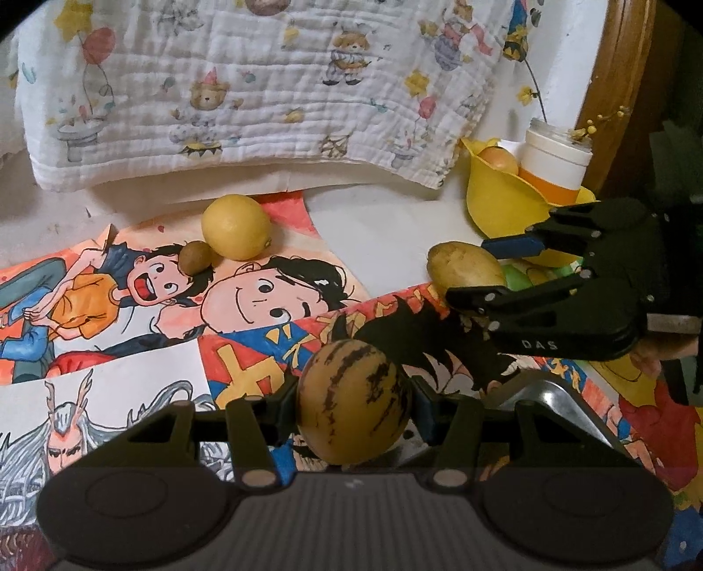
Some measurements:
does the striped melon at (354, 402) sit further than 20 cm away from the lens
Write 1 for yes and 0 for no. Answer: 0
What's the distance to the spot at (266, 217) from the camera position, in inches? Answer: 10.2
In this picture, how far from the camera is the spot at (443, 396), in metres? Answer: 0.110
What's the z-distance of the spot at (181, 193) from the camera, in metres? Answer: 0.244
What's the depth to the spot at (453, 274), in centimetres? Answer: 23.5
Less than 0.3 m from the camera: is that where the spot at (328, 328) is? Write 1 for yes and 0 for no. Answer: 1
